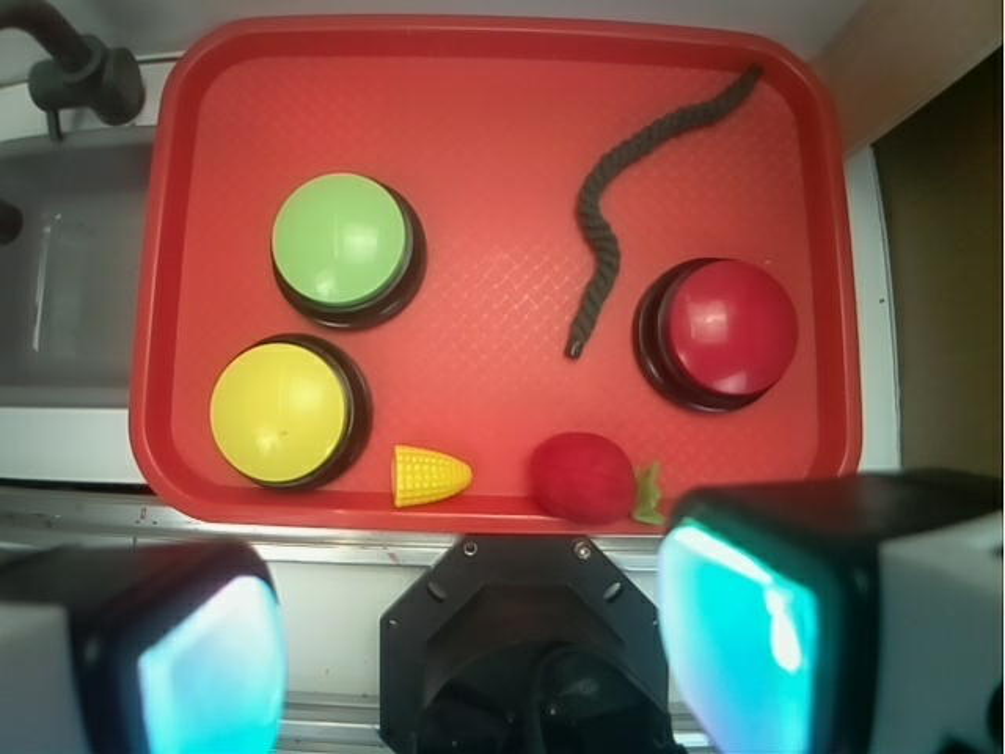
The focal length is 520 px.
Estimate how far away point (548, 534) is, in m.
0.27
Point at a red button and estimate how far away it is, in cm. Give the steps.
Position in the image: (730, 325)
Edge pixels: (714, 390), (750, 264)
Apparent size = √((750 - 714)² + (390 - 264)²) = 131 px
True size ≈ 7.0 cm
Depth = focal length × true size / apparent size = 520 × 7.0 / 131 = 27.8 cm
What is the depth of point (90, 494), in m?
0.29
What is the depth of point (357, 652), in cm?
28.3
